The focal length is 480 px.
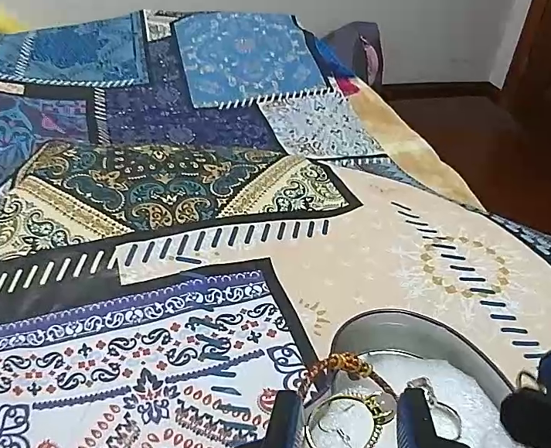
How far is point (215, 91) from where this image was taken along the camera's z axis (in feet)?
2.041

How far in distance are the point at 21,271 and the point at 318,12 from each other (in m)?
1.502

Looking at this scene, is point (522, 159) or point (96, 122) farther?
point (522, 159)

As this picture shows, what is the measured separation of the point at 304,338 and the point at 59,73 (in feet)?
1.838

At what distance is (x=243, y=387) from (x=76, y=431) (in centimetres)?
8.1

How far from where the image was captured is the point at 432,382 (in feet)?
0.597

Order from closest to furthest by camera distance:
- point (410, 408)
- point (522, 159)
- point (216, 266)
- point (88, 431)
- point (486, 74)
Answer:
1. point (410, 408)
2. point (88, 431)
3. point (216, 266)
4. point (522, 159)
5. point (486, 74)

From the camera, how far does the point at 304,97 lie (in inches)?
25.00

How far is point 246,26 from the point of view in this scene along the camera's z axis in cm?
68.6

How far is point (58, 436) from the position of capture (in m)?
0.181

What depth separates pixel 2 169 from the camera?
0.339 meters

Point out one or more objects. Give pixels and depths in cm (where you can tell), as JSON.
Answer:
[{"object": "bedspread", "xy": [120, 329], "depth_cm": 22.9}, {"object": "heart-shaped metal tin", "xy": [468, 348], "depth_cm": 18.1}, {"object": "gold ring", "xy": [348, 429]}]

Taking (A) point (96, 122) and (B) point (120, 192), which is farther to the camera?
(A) point (96, 122)

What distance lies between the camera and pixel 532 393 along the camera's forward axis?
0.360 ft

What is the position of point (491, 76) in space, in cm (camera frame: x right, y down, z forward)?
(100.5, -74.5, 205.6)

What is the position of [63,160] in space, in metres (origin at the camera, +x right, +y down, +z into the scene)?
(-0.148, -0.047, 0.306)

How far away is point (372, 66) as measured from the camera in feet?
4.582

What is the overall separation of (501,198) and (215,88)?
1.193m
